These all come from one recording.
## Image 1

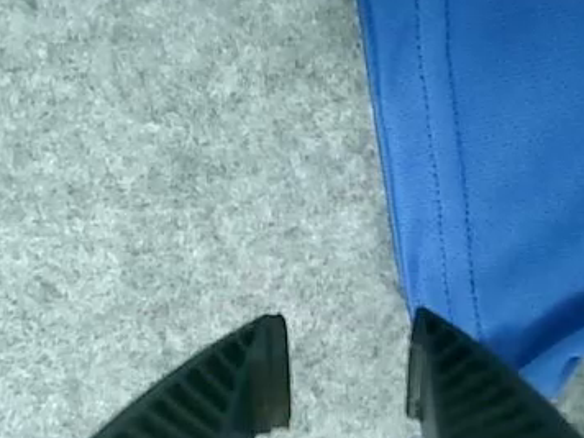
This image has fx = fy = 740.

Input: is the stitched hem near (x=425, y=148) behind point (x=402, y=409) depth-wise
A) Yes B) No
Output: B) No
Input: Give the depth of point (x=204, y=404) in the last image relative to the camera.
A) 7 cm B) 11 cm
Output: B) 11 cm
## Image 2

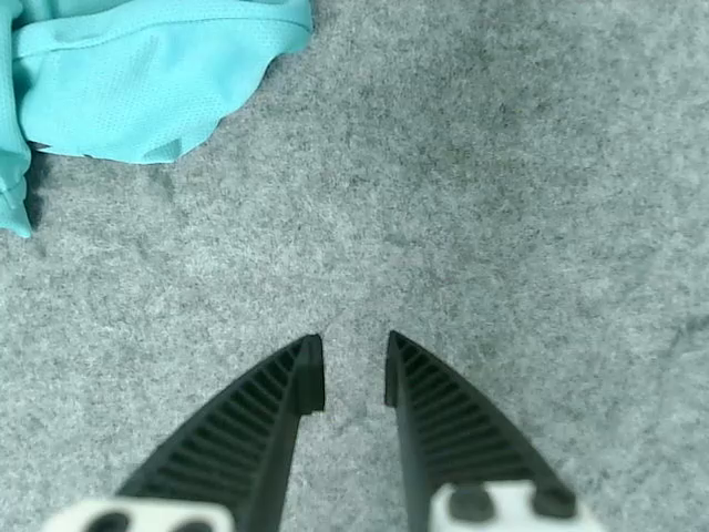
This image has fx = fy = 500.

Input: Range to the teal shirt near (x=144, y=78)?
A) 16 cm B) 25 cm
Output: A) 16 cm
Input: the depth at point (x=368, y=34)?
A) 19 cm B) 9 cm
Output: A) 19 cm
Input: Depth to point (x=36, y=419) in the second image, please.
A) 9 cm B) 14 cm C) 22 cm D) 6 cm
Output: C) 22 cm
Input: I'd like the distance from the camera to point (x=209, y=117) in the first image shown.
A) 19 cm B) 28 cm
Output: A) 19 cm
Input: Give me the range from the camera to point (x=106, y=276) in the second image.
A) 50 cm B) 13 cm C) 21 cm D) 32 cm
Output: C) 21 cm
